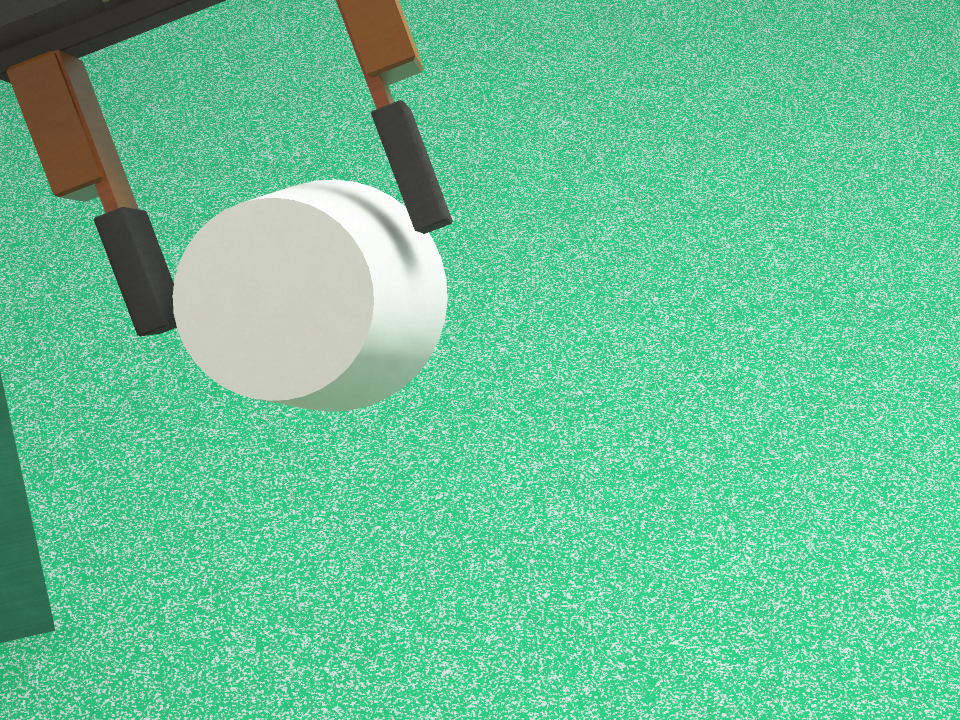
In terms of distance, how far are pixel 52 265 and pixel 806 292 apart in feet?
3.456

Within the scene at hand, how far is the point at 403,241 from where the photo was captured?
1.492 ft

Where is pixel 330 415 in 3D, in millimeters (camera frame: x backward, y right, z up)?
(-2041, -186, -69)

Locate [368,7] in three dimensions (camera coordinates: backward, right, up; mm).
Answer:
(-433, -30, 93)

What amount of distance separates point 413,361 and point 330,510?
1444 millimetres

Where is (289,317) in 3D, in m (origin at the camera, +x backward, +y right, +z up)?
(-0.401, -0.047, 0.010)

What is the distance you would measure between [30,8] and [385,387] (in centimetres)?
14.3

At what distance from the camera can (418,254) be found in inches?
18.38

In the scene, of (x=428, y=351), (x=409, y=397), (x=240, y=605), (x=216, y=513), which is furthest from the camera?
(x=409, y=397)

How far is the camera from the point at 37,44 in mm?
444

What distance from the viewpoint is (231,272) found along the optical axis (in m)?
0.401

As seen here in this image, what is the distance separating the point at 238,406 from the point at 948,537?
871 mm

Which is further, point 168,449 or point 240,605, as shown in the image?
point 168,449

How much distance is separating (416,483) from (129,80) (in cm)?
112.6

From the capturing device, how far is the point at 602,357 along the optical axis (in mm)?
2142

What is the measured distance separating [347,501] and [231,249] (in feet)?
5.020

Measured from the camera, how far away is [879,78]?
2768 mm

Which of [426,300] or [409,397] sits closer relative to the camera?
[426,300]

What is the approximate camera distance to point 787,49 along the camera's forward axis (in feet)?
9.350

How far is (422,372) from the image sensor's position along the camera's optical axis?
2.113 metres

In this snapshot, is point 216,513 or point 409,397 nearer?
point 216,513

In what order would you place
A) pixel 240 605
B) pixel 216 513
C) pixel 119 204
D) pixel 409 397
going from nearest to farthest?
pixel 119 204 < pixel 240 605 < pixel 216 513 < pixel 409 397

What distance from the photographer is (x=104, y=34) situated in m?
0.443
